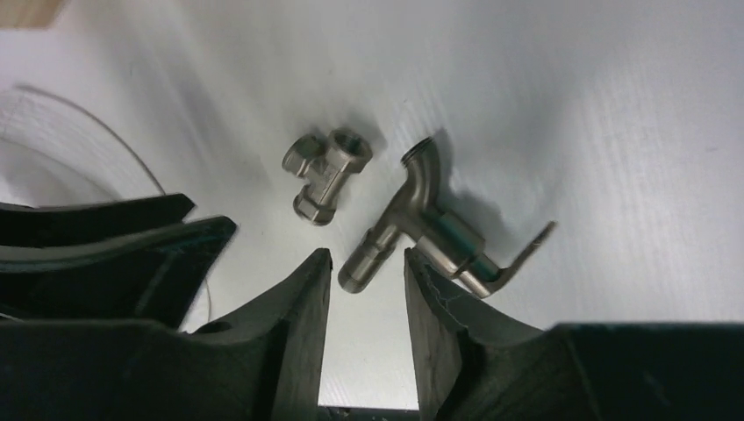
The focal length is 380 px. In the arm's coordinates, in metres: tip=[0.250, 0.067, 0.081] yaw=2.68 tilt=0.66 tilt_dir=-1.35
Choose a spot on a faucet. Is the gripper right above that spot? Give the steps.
Faucet: pixel (450, 243)
Going straight down, the gripper lands at: (412, 210)
Gap right in the picture ≈ 0.022 m
Gap up in the picture ≈ -0.011 m
Picture right, in the arm's axes = (cos(yaw), sin(yaw)) = (cos(2.68), sin(2.68)) = (-0.895, 0.445)
Picture up, in the arm's axes = (-sin(yaw), cos(yaw)) = (-0.445, -0.895)
Move = gap right × picture right + gap up × picture up = 0.022 × (-0.895, 0.445) + (-0.011) × (-0.445, -0.895) = (-0.015, 0.020) m
New position = tip + move = (0.250, 0.067) + (-0.015, 0.020) = (0.235, 0.087) m
Distance to move = √((-0.015)² + 0.020²) = 0.025 m
Lined up (within 0.02 m)? 0.025 ≥ 0.02, so no
